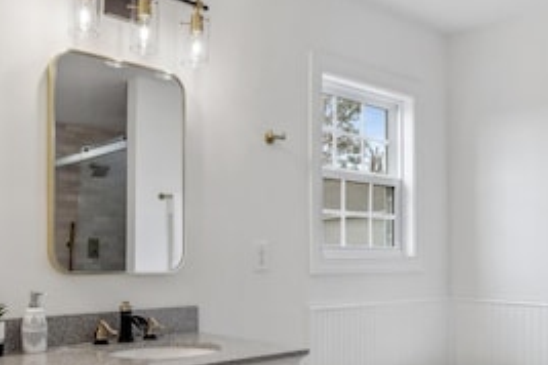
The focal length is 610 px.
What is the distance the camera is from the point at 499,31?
386 centimetres

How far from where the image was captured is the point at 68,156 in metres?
2.05

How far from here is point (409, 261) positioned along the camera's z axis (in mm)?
3569

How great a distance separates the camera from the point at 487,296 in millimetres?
3708

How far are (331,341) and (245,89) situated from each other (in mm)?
1285

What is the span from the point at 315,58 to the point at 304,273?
1.04 metres

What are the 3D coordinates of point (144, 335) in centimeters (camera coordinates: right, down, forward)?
(-47, 56, 211)

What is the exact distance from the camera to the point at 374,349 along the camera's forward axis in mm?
3256

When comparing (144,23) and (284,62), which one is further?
(284,62)

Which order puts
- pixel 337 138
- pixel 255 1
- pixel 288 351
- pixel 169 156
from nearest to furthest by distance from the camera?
pixel 288 351 → pixel 169 156 → pixel 255 1 → pixel 337 138

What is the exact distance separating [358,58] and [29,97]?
1873mm

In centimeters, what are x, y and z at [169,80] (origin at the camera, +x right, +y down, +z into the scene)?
(-42, -39, 242)

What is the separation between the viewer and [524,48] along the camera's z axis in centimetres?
376

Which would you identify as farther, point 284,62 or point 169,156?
point 284,62

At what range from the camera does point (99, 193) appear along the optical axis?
212 centimetres

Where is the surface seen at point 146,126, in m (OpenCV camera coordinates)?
(-0.49, -0.21, 2.31)

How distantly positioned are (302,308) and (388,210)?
101cm

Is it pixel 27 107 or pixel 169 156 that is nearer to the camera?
pixel 27 107

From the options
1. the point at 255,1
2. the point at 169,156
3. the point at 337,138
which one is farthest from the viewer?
the point at 337,138

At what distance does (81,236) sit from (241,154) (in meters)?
0.88

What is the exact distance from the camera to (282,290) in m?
2.78

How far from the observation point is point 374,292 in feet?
10.8

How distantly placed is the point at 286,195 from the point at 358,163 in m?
0.73
